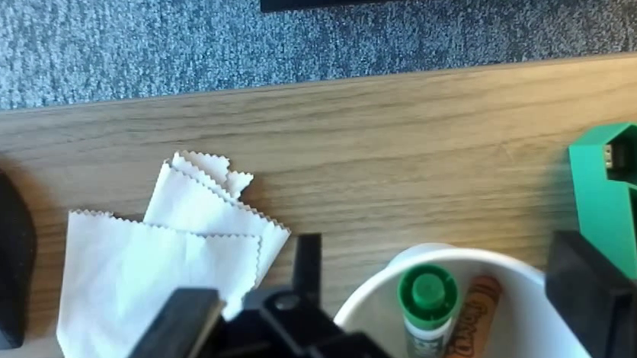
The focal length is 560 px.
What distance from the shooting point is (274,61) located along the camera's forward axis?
103.7 cm

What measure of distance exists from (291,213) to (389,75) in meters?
0.086

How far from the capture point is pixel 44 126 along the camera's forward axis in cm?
30.9

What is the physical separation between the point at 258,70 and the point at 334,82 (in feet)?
2.557

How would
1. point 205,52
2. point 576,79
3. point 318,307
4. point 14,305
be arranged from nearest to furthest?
point 318,307 → point 576,79 → point 14,305 → point 205,52

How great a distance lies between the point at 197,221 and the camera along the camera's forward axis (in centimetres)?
29.0

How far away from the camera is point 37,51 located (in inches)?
42.98

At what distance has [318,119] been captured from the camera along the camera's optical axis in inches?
11.29

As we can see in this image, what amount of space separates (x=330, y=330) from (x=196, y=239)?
0.190 meters

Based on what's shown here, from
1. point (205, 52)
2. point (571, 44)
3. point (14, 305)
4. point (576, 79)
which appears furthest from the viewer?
point (205, 52)

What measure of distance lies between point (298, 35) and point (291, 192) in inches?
30.97

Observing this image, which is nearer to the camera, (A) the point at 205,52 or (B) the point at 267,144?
(B) the point at 267,144

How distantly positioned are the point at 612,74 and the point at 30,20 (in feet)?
3.609

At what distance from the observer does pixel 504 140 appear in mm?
273

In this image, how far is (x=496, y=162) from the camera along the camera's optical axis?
27.4cm

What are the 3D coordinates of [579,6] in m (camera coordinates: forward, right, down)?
(0.966, 0.452, -0.299)

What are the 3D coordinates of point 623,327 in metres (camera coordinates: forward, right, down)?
(0.124, 0.070, 0.034)

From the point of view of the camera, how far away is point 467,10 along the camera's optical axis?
3.254 ft

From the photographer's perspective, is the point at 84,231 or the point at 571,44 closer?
the point at 84,231

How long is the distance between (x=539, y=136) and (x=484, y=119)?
0.027 m

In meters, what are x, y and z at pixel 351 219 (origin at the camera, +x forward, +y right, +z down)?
(0.286, 0.017, 0.021)

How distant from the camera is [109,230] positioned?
29.9cm

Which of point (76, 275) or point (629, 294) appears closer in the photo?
point (629, 294)
